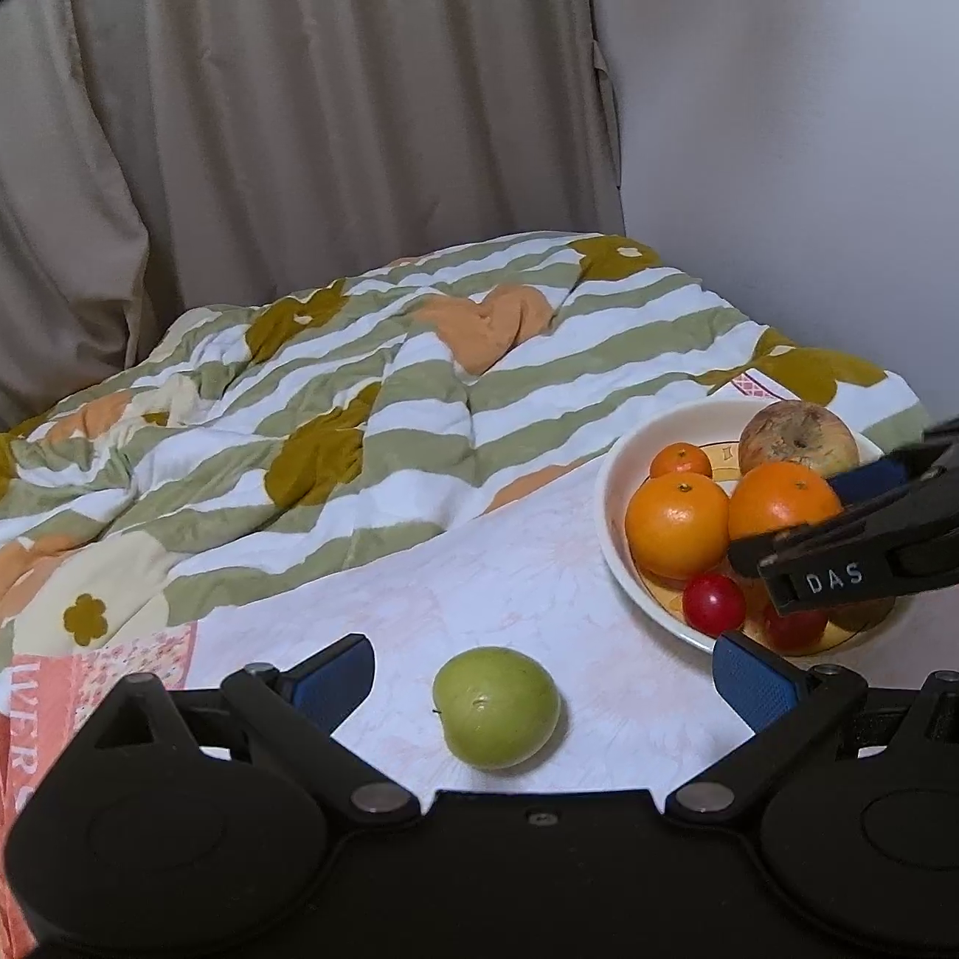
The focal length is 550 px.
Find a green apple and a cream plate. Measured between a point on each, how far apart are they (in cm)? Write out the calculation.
Green apple: pixel (498, 707), depth ≈ 21.5 cm
Cream plate: pixel (711, 424), depth ≈ 35.5 cm
Offset in the image plane ≈ 19.1 cm
Depth offset = 35.5 - 21.5 = 14.0 cm
Distance = √(offset in the image plane² + depth offset²) = √(19.1² + 14.0²) = 23.7 cm
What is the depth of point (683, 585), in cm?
29.0
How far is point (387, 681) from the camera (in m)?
0.272
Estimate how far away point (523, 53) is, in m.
0.969
